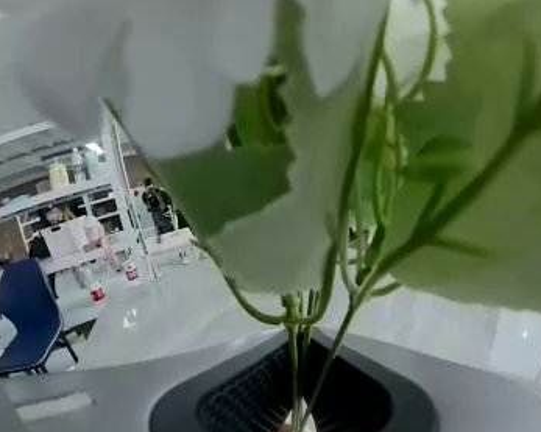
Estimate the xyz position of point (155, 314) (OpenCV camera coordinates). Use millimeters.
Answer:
(-266, 219, 501)

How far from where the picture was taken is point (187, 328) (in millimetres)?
423

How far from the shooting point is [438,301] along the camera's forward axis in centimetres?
29.8

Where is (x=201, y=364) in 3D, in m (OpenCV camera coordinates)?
(-0.105, 0.213, 0.312)

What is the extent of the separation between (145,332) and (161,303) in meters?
0.118

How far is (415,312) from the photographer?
0.297 m

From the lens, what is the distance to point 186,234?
2.718 metres

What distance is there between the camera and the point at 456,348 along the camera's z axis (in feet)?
0.687

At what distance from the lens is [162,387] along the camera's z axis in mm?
277

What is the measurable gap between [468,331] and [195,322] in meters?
0.457

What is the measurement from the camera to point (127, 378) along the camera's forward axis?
30.7 cm

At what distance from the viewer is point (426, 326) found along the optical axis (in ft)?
0.858

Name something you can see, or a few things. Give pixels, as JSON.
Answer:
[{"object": "thin green stems", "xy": [295, 365]}]
